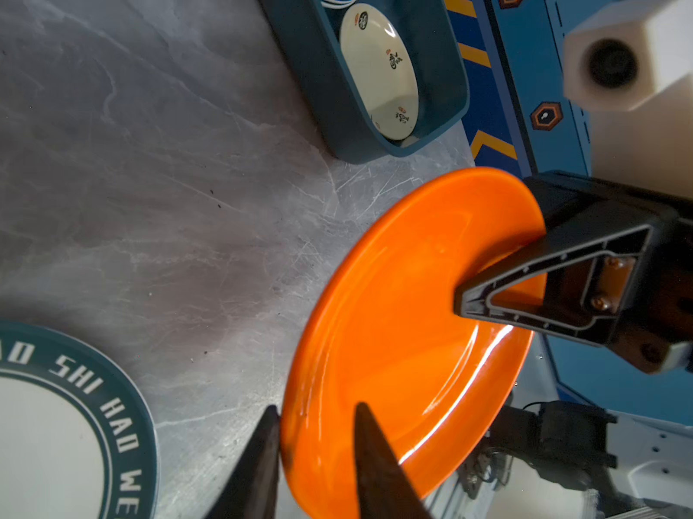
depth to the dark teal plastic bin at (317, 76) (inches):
10
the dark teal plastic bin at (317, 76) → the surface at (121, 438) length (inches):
12
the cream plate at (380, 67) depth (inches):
15
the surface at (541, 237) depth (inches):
6
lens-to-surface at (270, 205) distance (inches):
10
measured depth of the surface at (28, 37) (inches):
6
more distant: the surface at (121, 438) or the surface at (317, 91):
surface at (317, 91)
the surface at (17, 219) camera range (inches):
6
